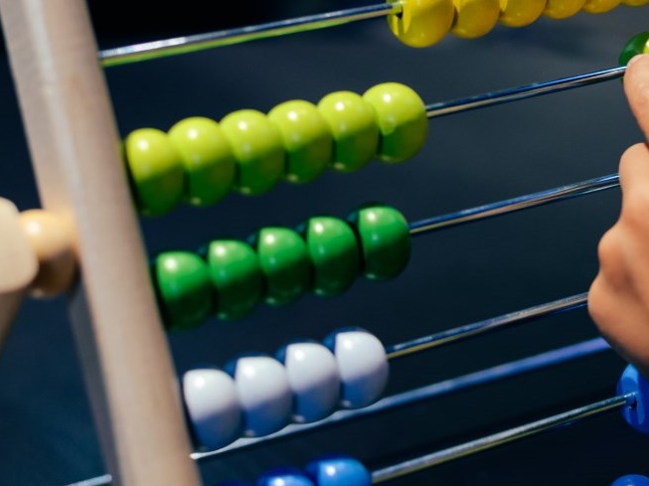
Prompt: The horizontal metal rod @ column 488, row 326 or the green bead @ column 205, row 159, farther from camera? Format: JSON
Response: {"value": "horizontal metal rod"}

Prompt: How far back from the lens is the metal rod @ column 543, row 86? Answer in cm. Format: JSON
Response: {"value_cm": 48.3}

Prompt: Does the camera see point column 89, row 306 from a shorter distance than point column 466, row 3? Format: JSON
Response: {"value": true}

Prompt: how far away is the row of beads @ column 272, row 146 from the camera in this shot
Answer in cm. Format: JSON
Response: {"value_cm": 42.1}

